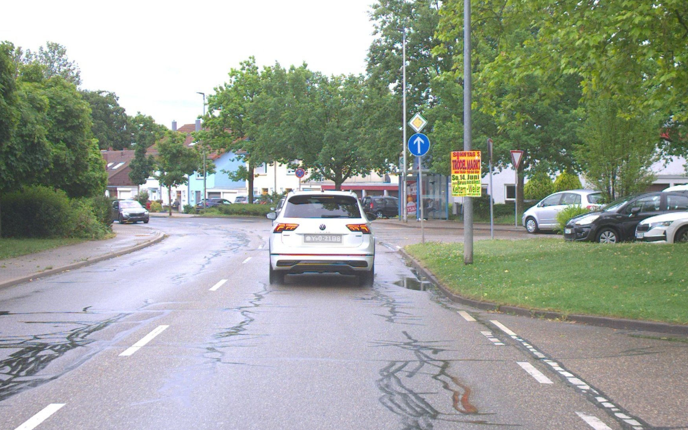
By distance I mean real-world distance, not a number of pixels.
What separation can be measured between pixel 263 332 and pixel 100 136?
2726 cm

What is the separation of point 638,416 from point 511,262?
15.4m

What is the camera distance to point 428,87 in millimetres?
65379

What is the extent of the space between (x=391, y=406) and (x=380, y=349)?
3.83 metres

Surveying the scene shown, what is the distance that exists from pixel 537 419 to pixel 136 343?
5.84 meters

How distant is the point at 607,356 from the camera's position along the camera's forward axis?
13.6 m

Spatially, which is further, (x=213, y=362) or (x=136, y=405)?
(x=213, y=362)

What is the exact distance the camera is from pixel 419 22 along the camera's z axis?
208 ft

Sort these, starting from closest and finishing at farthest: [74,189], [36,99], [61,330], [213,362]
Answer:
[213,362] < [61,330] < [36,99] < [74,189]

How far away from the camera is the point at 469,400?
1063cm

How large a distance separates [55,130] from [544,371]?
953 inches

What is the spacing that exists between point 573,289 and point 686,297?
7.40ft

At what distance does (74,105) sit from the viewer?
1572 inches

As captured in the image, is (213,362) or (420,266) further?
(420,266)

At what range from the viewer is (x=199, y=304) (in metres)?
19.3

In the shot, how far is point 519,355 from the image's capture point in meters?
13.7

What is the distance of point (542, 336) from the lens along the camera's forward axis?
51.4ft

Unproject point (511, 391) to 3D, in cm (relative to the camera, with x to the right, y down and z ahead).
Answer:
(138, 144, 1112)

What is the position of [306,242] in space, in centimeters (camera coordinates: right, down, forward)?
(-62, 45, 2223)

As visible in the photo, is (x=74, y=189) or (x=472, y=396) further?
(x=74, y=189)

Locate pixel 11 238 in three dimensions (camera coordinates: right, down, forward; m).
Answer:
(-9.70, 0.68, 39.48)

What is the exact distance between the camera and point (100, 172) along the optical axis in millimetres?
47522

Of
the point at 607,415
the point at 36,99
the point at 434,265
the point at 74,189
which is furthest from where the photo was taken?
the point at 74,189
